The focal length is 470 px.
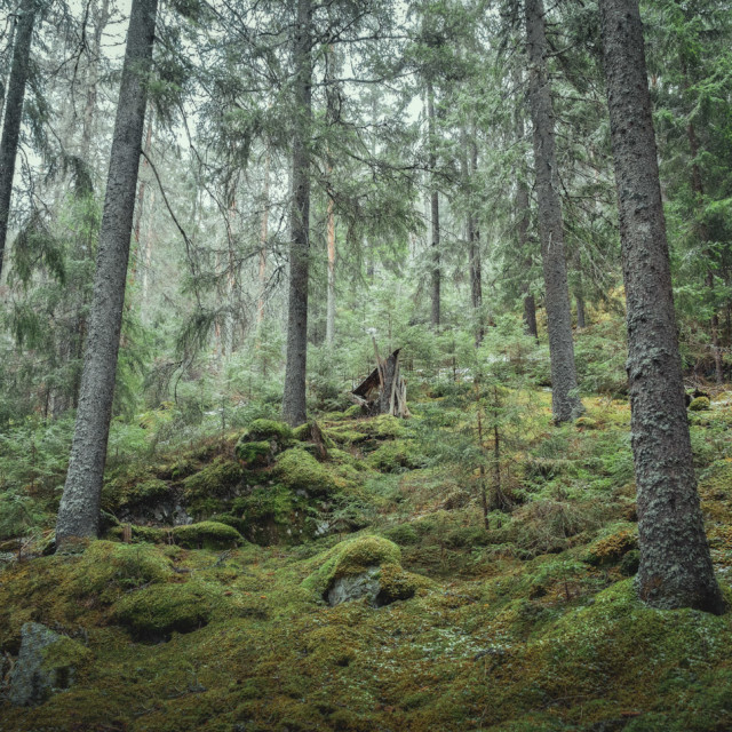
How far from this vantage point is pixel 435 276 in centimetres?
2041

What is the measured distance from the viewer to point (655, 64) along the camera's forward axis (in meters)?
10.0

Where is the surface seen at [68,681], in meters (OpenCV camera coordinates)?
(-2.27, 2.40, 3.60)

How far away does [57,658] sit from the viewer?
3.77m

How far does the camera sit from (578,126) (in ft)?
41.5

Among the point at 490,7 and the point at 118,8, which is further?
the point at 490,7

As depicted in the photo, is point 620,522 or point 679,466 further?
point 620,522

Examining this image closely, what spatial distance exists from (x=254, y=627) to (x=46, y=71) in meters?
11.1

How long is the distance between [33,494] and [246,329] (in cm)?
486

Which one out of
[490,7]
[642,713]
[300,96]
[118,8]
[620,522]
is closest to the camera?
[642,713]

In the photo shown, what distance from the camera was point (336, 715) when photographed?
290cm

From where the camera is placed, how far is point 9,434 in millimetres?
10508

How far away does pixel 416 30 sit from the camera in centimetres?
1196

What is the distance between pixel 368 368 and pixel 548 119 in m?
9.07

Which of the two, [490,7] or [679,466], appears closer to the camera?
[679,466]

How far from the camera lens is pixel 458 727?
268cm

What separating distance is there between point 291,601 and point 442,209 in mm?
43424

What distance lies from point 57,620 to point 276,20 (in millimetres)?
13360

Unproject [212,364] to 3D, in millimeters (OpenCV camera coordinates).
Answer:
(-7170, -80, 22031)

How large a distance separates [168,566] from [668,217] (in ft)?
43.7

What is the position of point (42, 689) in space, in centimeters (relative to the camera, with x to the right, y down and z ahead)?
(-233, 233, 341)

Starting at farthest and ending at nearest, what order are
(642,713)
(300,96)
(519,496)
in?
(300,96), (519,496), (642,713)

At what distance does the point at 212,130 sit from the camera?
28.8 feet
